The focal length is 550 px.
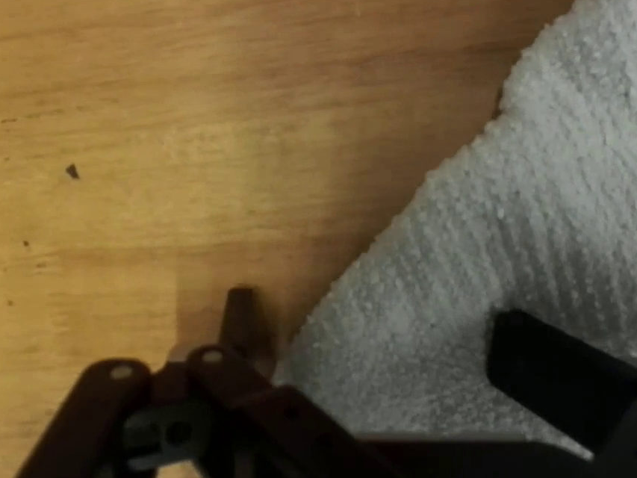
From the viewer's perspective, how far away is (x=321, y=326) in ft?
0.49

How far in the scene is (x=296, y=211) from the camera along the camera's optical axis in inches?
6.06

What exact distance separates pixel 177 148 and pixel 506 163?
8.8 centimetres

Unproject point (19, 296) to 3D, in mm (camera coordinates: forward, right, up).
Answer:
(163, -93, -18)

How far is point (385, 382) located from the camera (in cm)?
14.7

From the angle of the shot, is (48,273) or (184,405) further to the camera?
(48,273)

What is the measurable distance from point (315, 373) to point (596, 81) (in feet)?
0.33

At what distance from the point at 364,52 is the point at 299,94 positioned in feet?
0.07

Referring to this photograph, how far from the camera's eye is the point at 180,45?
15.0cm

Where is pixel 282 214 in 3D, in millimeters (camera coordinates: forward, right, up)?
(154, -10, 7)

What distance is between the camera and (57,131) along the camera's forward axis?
15.6 centimetres

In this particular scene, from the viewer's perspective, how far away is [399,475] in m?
0.08

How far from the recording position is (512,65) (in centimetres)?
14.5

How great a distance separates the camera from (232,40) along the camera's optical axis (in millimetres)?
149

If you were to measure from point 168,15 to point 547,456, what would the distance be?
0.453ft

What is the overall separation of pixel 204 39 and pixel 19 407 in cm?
12.8

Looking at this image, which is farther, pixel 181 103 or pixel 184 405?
pixel 181 103

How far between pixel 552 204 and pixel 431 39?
5.2 centimetres

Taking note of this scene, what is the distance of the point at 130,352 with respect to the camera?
16.3 cm

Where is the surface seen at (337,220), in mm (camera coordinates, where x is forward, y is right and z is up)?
(153, 5, 5)

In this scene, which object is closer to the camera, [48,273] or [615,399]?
[615,399]

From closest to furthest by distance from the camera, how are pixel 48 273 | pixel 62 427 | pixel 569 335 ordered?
pixel 62 427 < pixel 569 335 < pixel 48 273

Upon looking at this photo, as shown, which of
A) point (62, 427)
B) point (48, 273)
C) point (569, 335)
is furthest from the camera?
point (48, 273)
